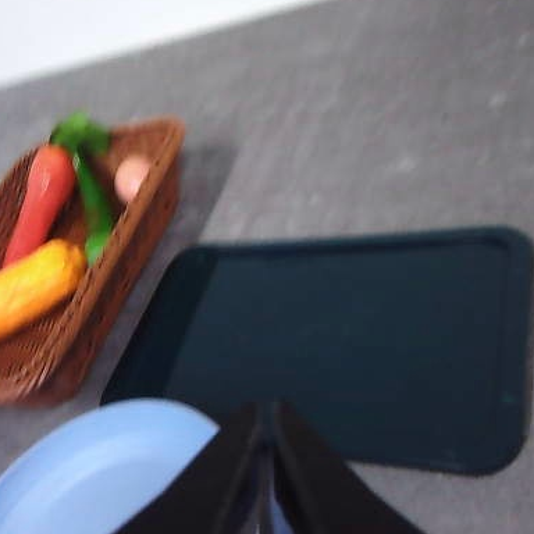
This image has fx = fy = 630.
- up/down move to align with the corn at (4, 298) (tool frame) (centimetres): 12.5 down
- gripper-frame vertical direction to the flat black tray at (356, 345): down
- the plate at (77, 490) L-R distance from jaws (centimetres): 11.6 to the left
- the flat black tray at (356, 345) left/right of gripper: right
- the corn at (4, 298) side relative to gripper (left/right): left
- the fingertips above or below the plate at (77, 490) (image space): above
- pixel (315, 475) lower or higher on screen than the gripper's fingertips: lower
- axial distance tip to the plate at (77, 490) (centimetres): 21.1
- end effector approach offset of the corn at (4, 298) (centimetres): 33.6
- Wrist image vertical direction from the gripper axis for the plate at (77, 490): down
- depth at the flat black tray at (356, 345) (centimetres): 37.6
